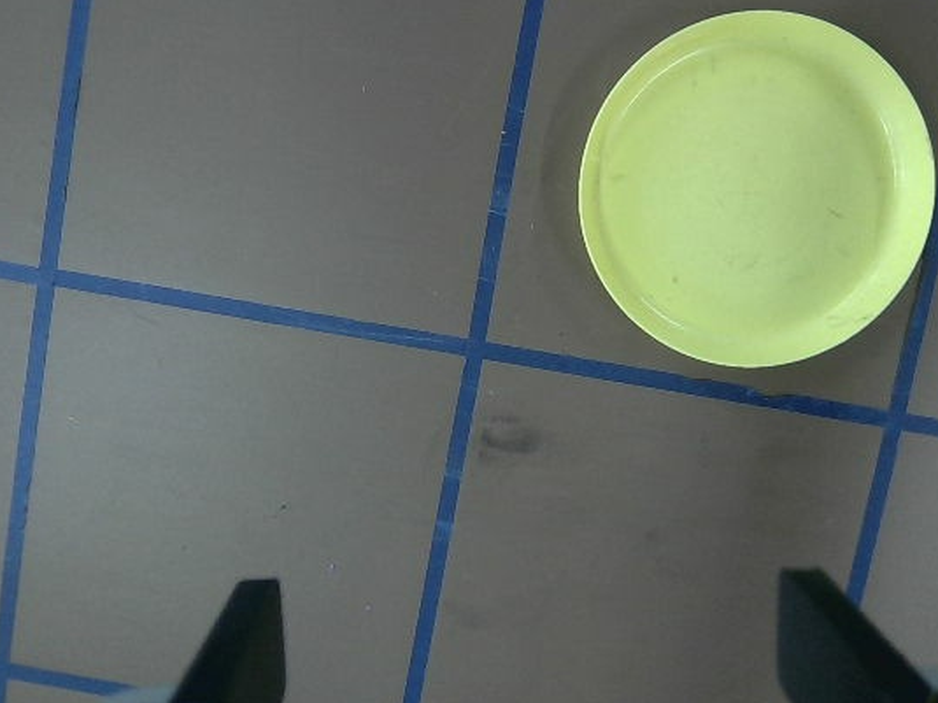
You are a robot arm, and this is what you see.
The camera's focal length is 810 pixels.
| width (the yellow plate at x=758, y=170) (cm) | 18 |
